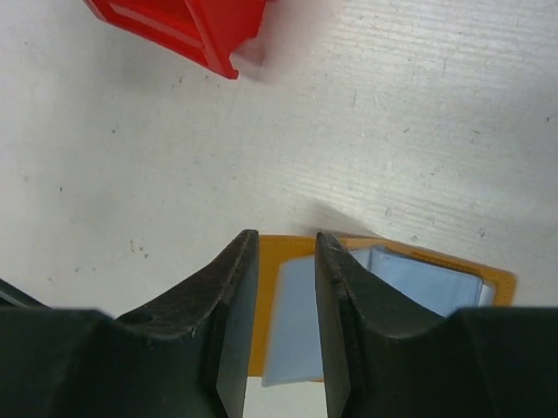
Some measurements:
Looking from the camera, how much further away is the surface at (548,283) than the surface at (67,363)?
Around 0.193m deeper.
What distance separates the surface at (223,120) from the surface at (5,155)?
Best guess: 0.276m.
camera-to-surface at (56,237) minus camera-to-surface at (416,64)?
Something like 0.203m.
